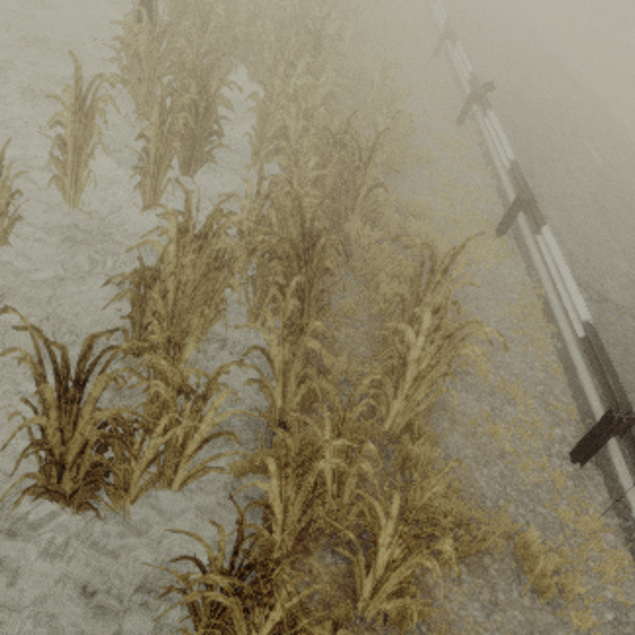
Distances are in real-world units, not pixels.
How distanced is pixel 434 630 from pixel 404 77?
46.6ft

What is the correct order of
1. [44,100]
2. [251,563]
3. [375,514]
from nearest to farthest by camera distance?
[251,563] → [375,514] → [44,100]

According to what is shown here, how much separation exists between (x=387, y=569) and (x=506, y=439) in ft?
9.98

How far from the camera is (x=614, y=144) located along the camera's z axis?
18.1 metres

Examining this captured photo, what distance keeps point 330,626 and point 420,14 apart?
22.1 metres

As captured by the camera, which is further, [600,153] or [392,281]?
[600,153]

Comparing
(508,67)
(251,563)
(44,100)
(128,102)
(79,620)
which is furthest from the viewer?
(508,67)

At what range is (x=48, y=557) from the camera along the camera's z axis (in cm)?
496

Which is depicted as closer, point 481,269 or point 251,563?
point 251,563

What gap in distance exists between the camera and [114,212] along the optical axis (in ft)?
27.4

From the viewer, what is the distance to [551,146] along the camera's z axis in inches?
610

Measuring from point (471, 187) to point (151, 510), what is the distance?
346 inches

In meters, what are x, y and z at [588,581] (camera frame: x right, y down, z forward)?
(2.70, 2.61, 5.86)

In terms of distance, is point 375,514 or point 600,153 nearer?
point 375,514

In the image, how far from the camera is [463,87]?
17.0 metres

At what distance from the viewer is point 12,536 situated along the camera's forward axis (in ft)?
16.4

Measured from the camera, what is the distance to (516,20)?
92.7 ft

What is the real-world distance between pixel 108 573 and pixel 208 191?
19.1ft

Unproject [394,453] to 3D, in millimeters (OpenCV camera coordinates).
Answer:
(821, 1392, 6332)

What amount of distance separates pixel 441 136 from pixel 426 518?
9929mm

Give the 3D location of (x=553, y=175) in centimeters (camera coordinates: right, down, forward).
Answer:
(548, -327, 1389)

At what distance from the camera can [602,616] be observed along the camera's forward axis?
220 inches

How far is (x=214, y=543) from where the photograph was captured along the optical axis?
539cm
